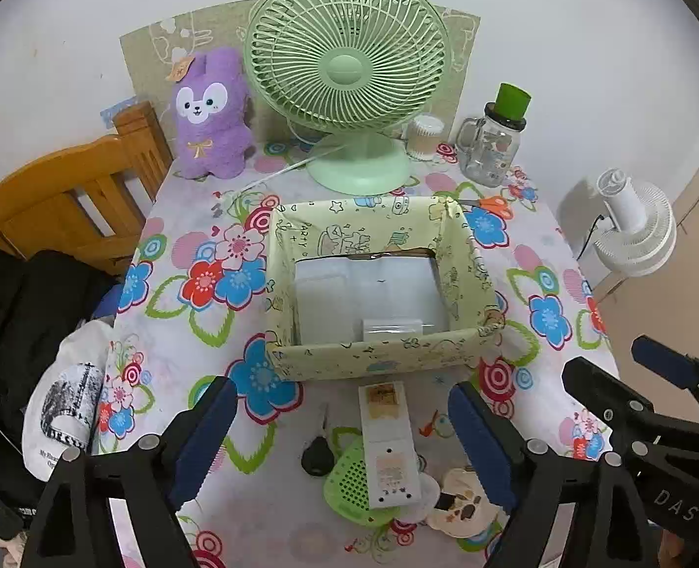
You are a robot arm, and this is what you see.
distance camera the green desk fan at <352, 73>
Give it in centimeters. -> Around 24.5 centimeters.
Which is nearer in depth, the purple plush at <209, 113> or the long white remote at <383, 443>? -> Should be the long white remote.
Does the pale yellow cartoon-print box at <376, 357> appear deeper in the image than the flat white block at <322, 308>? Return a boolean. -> false
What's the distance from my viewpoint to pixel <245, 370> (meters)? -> 0.298 meters from the camera.
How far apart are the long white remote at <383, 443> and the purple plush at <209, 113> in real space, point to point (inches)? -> Estimated: 19.0 inches.
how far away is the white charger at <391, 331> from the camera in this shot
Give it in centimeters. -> It's about 27.2 centimeters away.
